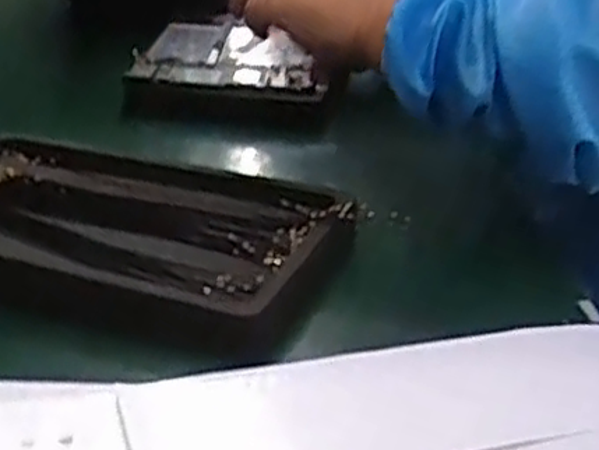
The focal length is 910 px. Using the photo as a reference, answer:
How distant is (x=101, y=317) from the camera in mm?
421

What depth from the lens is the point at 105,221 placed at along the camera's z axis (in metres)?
0.495

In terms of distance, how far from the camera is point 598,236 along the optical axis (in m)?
0.631

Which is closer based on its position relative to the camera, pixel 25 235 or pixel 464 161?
pixel 25 235

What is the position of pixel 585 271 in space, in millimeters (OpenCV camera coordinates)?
(206, 34, 657)

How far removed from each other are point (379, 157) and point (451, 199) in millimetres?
60

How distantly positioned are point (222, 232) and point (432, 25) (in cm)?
16.5

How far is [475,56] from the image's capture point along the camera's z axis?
1.640 feet

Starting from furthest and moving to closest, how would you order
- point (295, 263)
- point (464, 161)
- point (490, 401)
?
point (464, 161)
point (295, 263)
point (490, 401)

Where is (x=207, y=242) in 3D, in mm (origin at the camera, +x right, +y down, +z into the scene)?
(-48, 9, 478)

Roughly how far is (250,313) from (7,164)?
231 millimetres

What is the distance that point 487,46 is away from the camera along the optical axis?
19.47 inches

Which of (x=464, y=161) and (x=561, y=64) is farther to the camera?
(x=464, y=161)

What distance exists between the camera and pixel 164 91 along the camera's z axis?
0.704 metres

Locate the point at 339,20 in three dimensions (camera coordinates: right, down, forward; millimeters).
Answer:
(26, -129, 577)

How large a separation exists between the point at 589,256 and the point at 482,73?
209 mm

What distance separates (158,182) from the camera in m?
0.547

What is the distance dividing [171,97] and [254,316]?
1.119 ft

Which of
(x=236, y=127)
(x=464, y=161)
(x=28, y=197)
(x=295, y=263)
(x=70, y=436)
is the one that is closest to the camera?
(x=70, y=436)

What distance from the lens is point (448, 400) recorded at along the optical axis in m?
0.402

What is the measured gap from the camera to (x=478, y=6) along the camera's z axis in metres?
0.502

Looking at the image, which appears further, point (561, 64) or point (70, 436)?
point (561, 64)

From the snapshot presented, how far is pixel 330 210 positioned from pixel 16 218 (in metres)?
0.169
